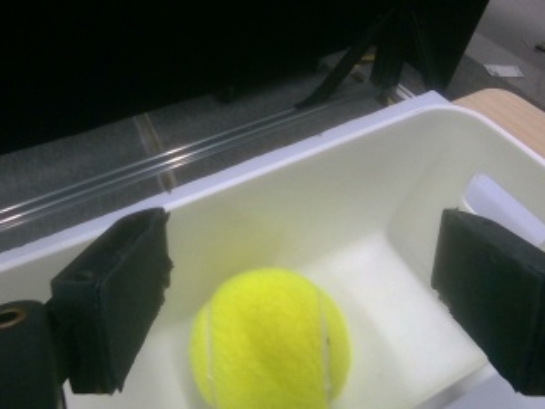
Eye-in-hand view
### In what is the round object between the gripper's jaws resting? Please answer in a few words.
A white, open-topped bin

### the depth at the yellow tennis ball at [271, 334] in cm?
14.2

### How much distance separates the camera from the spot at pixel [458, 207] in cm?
18.9

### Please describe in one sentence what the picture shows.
A yellow tennis ball lies in a white bin, with the two dark jaws of a gripper visible on either side.

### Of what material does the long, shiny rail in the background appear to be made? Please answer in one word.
Metal

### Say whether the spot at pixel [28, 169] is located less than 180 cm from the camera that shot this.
Yes.

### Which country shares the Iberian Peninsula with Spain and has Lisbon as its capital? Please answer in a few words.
Portugal

